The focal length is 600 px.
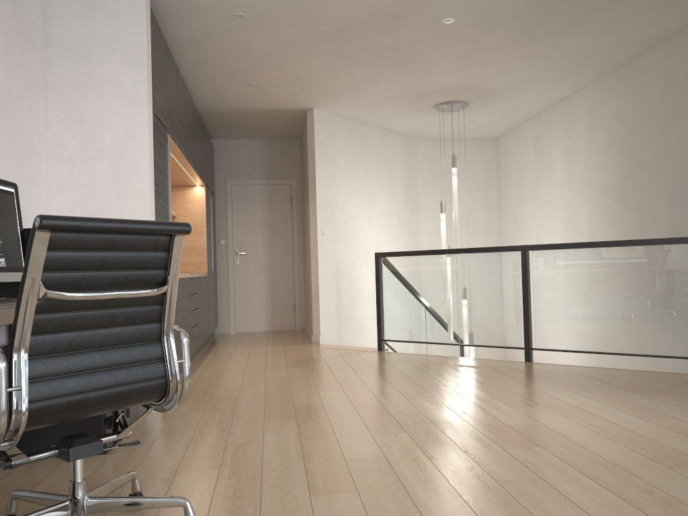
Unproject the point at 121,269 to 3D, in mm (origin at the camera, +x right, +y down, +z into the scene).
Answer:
(-643, 34, 1726)

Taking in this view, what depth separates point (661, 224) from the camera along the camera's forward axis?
203 inches

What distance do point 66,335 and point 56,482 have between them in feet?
3.74

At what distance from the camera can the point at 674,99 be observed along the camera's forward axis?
4.95 meters

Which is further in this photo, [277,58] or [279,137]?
[279,137]

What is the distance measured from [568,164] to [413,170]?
2372mm

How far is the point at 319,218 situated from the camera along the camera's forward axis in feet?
22.4

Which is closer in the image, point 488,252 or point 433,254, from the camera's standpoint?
point 488,252

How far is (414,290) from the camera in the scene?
19.1 ft

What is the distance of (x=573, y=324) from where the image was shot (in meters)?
4.88

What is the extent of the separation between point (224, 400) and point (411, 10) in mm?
3042

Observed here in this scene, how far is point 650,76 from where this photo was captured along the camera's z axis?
17.2 feet

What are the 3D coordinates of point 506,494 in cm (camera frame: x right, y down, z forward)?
(59, 86, 216)

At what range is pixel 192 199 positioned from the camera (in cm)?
699

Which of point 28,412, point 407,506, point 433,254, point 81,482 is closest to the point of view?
point 28,412

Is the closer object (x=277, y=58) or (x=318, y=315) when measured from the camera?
(x=277, y=58)

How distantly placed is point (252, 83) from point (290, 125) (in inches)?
69.8

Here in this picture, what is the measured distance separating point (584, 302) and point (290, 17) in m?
3.20

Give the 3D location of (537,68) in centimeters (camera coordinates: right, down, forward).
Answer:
(184, -181, 567)

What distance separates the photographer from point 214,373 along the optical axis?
16.3 ft

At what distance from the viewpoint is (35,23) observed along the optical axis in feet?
11.5

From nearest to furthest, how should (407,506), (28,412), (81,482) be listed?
(28,412), (81,482), (407,506)

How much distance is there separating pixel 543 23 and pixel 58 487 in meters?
4.44
